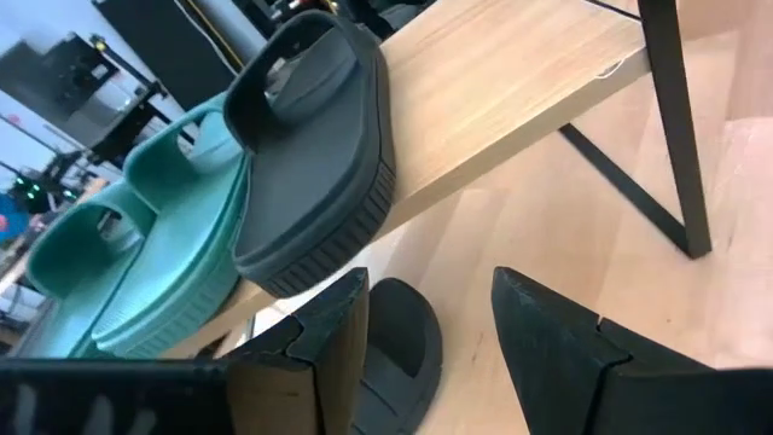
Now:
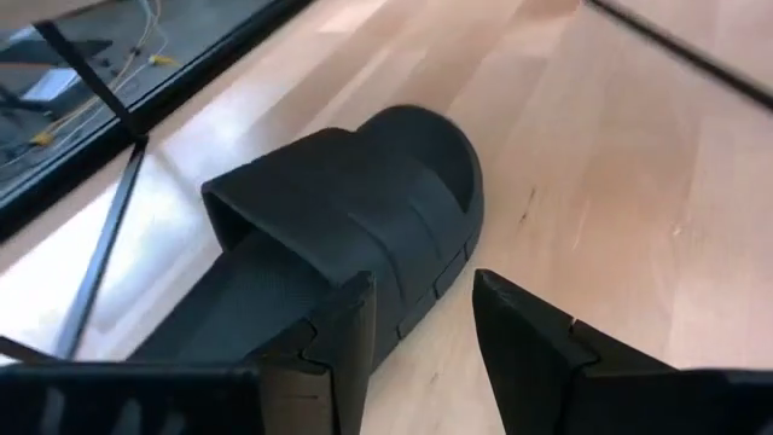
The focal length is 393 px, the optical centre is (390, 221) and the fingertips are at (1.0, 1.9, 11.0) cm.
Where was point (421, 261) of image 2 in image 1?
[381, 423]
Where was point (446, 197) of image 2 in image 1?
[398, 372]
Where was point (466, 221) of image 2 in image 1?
[417, 382]
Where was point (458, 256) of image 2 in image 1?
[418, 405]
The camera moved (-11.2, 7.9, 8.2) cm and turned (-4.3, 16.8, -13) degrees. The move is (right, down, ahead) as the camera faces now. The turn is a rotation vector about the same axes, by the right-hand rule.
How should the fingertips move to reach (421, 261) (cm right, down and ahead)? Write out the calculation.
Same point in image 1: (381, 423)
Lens distortion: small
Corrected for the turn = (381, 423) rotated by (4.3, -16.8, 13) degrees = (220, 379)
Parallax in x = 220 - 421 = -201 px
Pixels from centre = 220 - 390 = -170 px
Depth = (focal length * move right - pixels from centre * move ahead) / parallax = (393 * (-11.2) - (-170) * 8.2) / (-201) = (-4401.6 - (-1394)) / (-201) = -3007.6 / (-201) = 15.0 cm
Right of the camera = (x - centre x) * depth / focal length = (421 - 390) * 15.0 / 393 = 1.2 cm
Down from the camera = (y - centre y) * depth / focal length = (261 - 221) * 15.0 / 393 = 1.5 cm
From the fingertips = (right, down, depth) - fingertips = (1.2, 1.5, 15.0) - (1.0, 1.9, 11.0) = (0.2, -0.4, 4.0) cm
Between the fingers? no
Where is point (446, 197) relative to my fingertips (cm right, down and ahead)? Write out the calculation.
Same point in image 1: (398, 372)
Lens distortion: small
Corrected for the turn = (398, 372) rotated by (4.3, -16.8, 13) degrees = (250, 330)
Parallax in x = 250 - 446 = -196 px
Pixels from centre = 250 - 390 = -140 px
Depth = (focal length * move right - pixels from centre * move ahead) / parallax = (393 * (-11.2) - (-140) * 8.2) / (-196) = (-4401.6 - (-1148)) / (-196) = -3253.6 / (-196) = 16.6 cm
Right of the camera = (x - centre x) * depth / focal length = (446 - 390) * 16.6 / 393 = 2.4 cm
Down from the camera = (y - centre y) * depth / focal length = (197 - 221) * 16.6 / 393 = -1.0 cm
From the fingertips = (right, down, depth) - fingertips = (2.4, -1.0, 16.6) - (1.0, 1.9, 11.0) = (1.4, -2.9, 5.6) cm
Between the fingers? no
